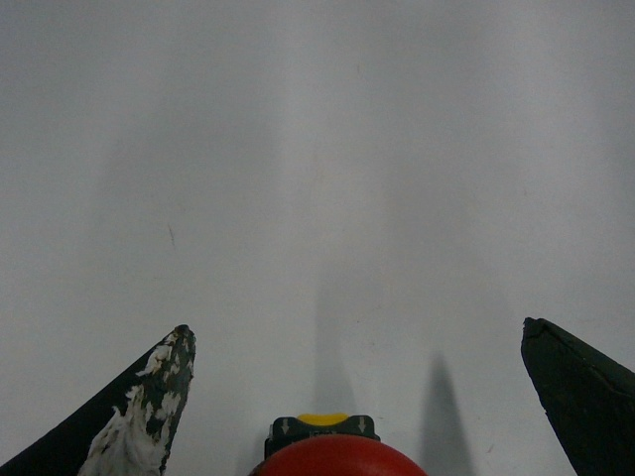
sideways move to the round red domed cap (mm; use signs: + is right):
-9
